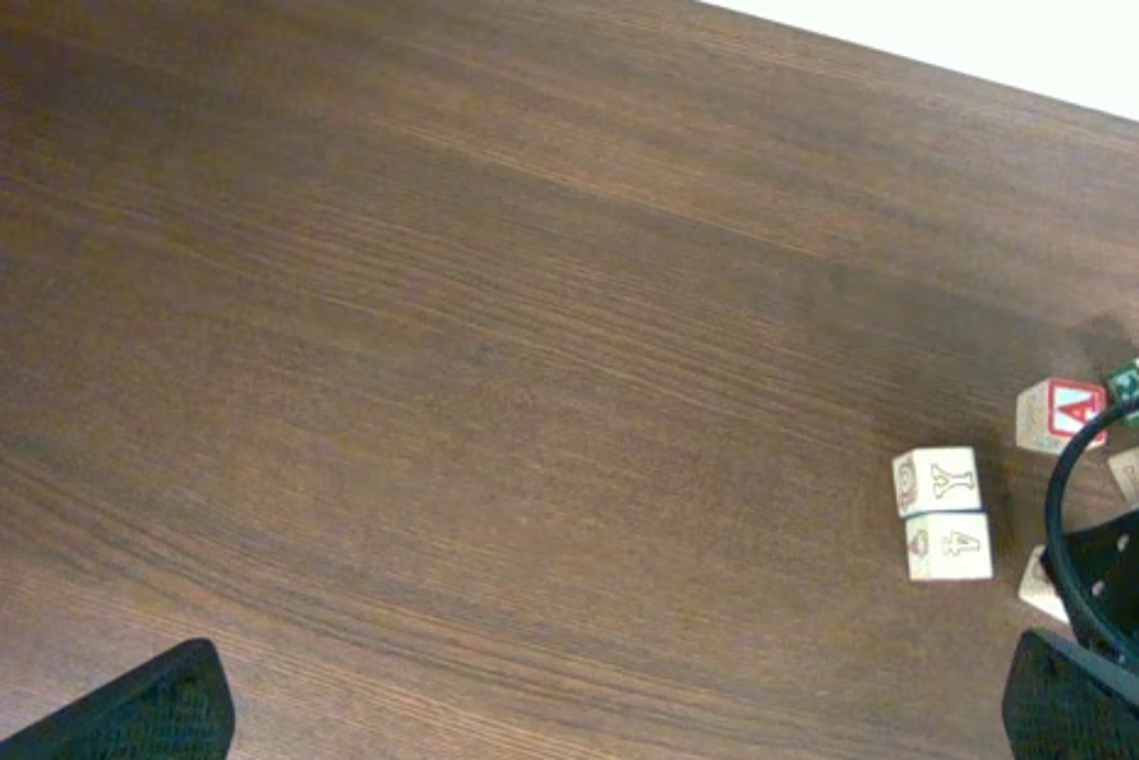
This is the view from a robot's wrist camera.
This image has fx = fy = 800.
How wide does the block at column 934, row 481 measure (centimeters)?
3.8 cm.
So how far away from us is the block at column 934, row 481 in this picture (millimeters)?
384 mm.
